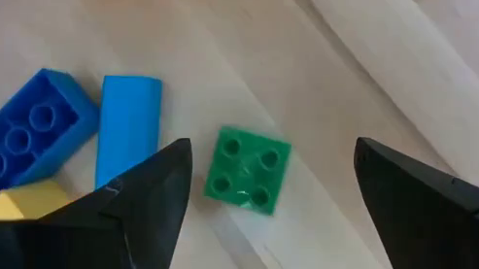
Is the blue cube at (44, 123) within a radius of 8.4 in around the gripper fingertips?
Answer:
yep
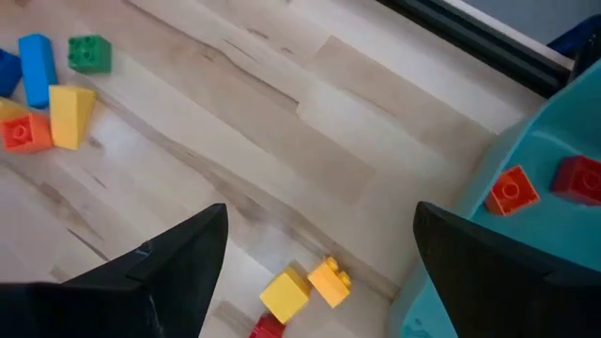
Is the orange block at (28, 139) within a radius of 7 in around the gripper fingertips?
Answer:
nope
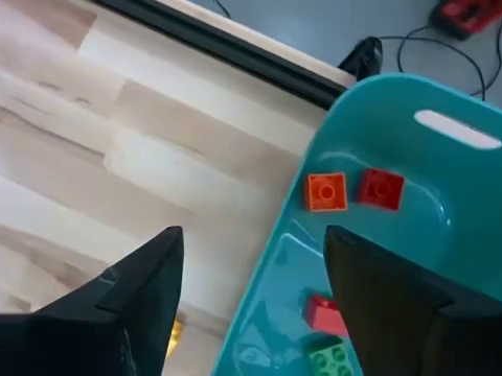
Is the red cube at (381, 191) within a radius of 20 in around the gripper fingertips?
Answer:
yep
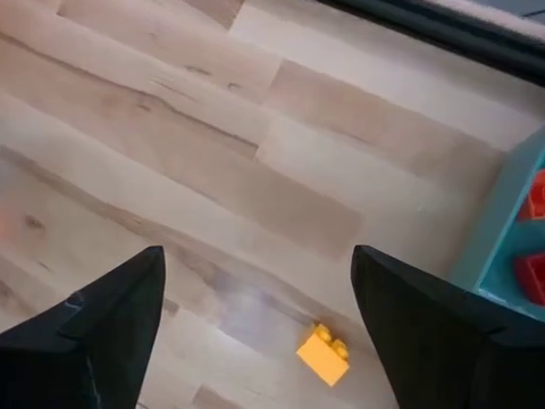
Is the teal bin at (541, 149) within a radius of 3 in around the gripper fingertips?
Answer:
nope
